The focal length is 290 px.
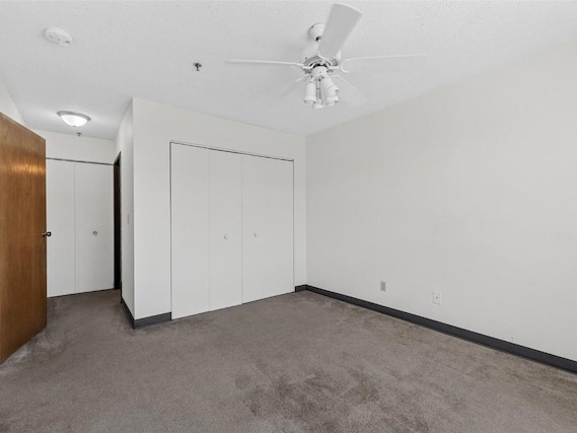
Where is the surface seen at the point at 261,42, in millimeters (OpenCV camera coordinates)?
(-195, -1209, 2035)

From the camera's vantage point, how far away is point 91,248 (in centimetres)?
432

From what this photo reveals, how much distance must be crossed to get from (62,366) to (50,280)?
249 cm

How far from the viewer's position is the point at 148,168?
3061 millimetres

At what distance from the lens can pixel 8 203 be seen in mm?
2316

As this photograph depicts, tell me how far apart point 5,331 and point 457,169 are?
13.4 feet

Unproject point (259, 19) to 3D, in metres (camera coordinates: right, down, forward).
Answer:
(-0.19, -1.22, 1.82)

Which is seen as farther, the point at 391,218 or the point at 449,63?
the point at 391,218

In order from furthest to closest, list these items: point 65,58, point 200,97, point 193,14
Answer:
point 200,97 > point 65,58 > point 193,14

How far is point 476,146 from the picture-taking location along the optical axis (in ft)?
8.86

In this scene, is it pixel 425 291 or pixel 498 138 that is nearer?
pixel 498 138

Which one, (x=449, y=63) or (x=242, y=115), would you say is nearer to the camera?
(x=449, y=63)

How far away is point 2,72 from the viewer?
2370 millimetres

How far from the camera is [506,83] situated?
2518 millimetres

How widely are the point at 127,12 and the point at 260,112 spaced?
1.82 m

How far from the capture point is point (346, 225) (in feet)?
12.7

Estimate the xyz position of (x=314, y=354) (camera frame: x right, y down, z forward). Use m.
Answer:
(0.21, 1.15, 2.46)

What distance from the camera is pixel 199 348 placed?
2.53 metres

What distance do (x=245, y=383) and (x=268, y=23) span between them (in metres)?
2.38

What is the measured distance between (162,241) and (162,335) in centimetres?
96

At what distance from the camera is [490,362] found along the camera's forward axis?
7.70ft

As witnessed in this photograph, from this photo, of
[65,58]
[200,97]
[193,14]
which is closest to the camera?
[193,14]

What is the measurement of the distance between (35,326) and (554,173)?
183 inches
